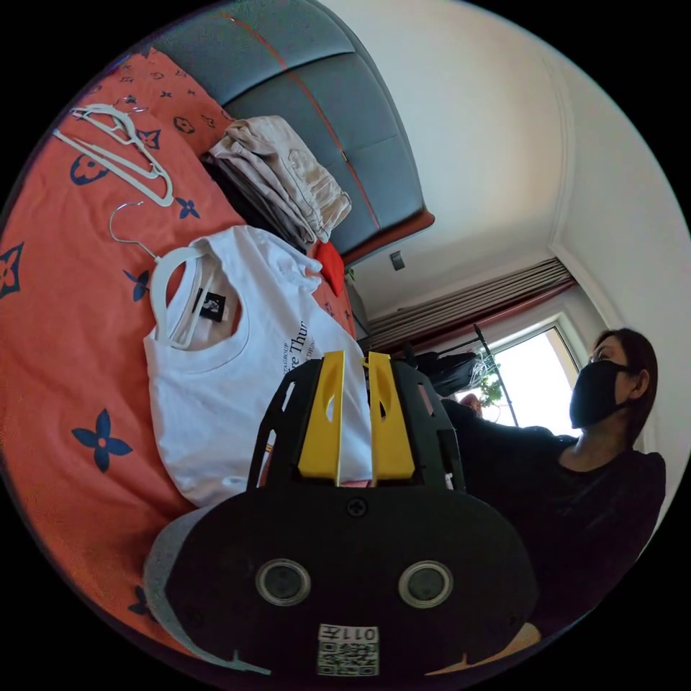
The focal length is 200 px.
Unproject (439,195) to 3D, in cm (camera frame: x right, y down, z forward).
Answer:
(67.9, -117.5, 117.1)

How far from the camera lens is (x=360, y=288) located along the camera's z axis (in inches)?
74.97

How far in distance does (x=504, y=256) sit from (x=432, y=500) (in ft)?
8.15

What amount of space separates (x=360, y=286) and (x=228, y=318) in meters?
1.74

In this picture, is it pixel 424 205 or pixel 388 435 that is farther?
pixel 424 205

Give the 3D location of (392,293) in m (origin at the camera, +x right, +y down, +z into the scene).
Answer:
(0.441, -0.593, 2.002)

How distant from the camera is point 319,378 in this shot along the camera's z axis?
0.10 m

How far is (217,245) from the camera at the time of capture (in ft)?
0.89

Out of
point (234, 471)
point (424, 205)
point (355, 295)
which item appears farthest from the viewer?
point (355, 295)

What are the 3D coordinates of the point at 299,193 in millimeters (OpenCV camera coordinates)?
(-128, -397, 412)

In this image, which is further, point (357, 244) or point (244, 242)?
point (357, 244)

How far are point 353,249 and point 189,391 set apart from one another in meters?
1.25

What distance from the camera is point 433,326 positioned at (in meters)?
1.90

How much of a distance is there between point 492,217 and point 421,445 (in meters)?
2.12

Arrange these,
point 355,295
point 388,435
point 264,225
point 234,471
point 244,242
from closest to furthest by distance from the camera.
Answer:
point 388,435 < point 234,471 < point 244,242 < point 264,225 < point 355,295

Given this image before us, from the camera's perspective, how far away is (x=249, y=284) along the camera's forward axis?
1.127 ft

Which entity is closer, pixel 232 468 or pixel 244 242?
pixel 232 468

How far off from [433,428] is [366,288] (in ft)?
6.40

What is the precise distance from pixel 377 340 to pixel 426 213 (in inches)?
51.11

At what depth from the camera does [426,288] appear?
1.98 metres

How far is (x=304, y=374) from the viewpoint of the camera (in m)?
0.10

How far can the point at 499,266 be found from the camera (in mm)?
1732

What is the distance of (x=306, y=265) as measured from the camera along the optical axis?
0.59m
